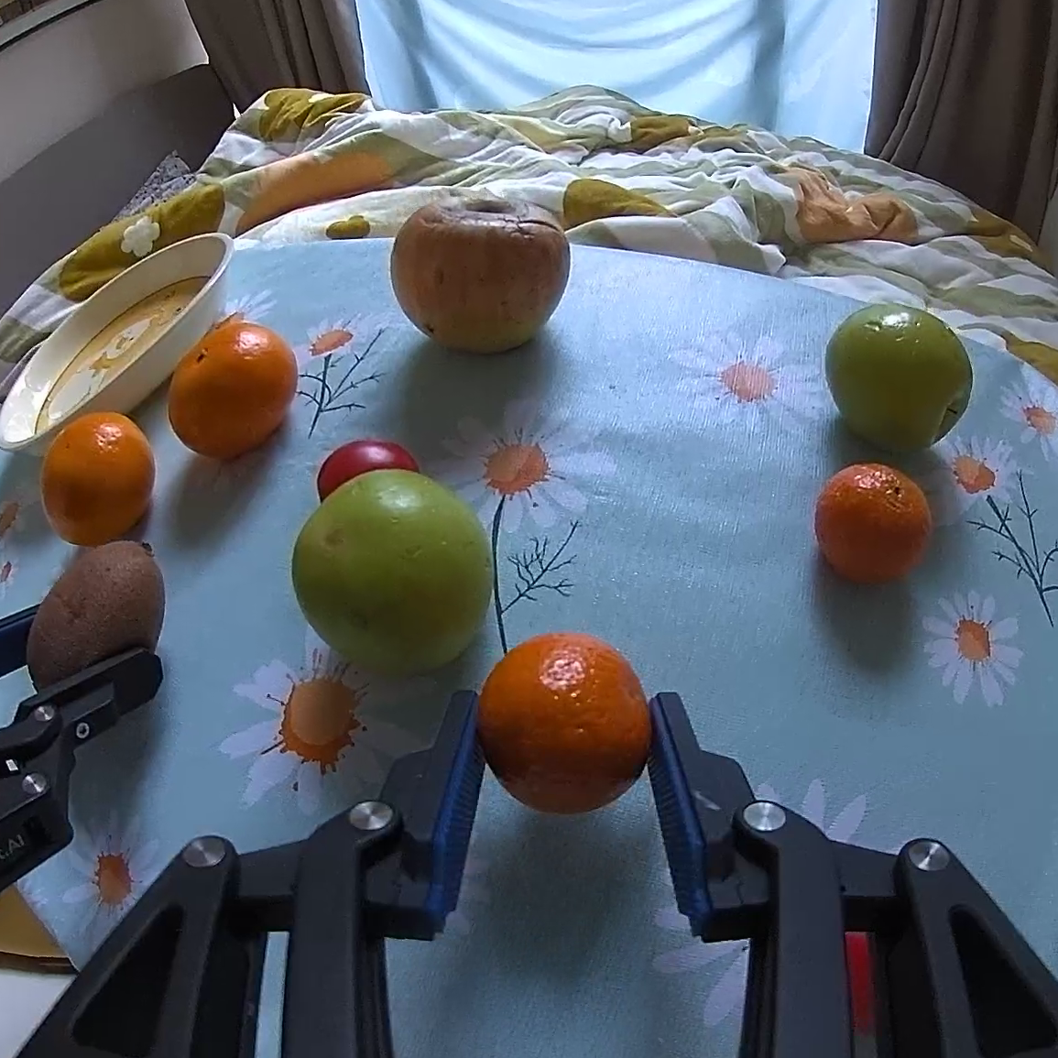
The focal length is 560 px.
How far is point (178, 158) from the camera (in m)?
0.905
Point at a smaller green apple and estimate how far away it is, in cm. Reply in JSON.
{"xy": [897, 374], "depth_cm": 15.2}
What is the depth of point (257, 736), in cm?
14.7
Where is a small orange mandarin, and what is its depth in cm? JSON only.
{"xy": [564, 724], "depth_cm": 9.9}
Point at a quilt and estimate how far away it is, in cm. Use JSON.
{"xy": [651, 163], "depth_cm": 76.3}
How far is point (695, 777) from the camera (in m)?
0.086
